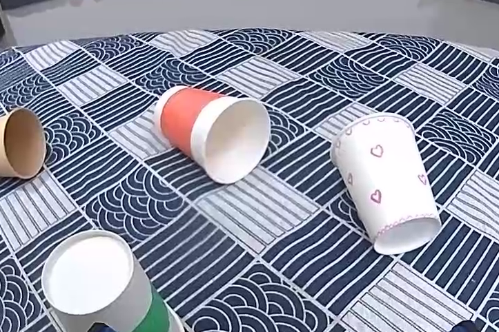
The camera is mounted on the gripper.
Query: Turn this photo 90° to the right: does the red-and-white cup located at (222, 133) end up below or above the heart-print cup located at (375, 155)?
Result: Above
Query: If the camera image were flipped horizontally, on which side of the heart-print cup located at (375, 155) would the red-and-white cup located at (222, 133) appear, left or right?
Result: Right
